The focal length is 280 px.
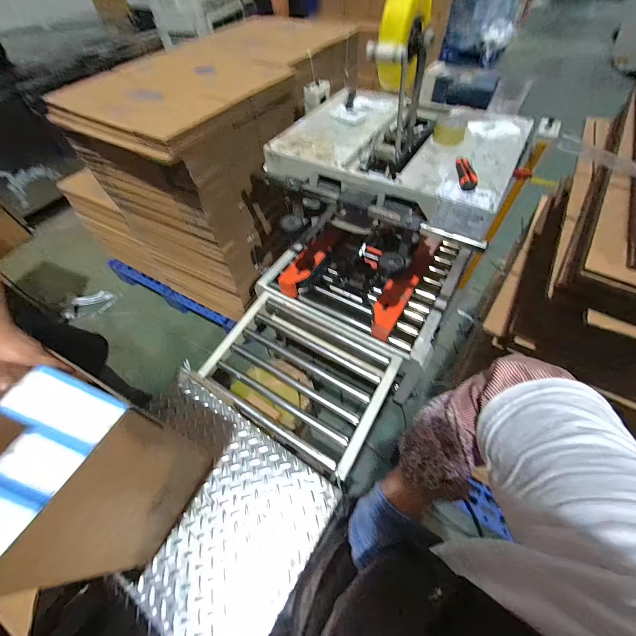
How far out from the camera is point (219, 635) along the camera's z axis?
2.080 feet

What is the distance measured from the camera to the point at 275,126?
3.453ft

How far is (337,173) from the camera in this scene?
80.9cm

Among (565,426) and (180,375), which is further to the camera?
(180,375)

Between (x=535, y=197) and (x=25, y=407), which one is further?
(x=535, y=197)

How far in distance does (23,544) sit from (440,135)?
1247mm

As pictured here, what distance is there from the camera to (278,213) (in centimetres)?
126.2

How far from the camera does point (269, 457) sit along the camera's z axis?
83.4 centimetres

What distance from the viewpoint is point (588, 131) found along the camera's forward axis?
606 mm

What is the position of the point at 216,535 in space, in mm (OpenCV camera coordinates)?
(-262, 560, 733)

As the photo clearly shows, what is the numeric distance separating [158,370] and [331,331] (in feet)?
3.49

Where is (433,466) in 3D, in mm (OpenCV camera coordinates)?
(128, 164, 315)

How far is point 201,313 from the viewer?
1.64 m

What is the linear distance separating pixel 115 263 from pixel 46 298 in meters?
0.48

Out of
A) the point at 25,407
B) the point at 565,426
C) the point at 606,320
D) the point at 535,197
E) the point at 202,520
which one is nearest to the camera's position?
the point at 565,426

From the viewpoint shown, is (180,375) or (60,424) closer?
(60,424)

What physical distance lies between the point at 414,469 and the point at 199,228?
3.403ft

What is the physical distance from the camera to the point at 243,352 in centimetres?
105.3

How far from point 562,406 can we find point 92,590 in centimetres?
160.1

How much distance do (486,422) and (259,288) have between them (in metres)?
1.04

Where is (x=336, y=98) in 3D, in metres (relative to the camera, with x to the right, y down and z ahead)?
(0.070, -0.820, 1.061)

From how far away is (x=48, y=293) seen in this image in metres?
1.82

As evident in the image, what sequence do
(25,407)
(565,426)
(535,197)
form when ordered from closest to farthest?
(565,426) → (25,407) → (535,197)
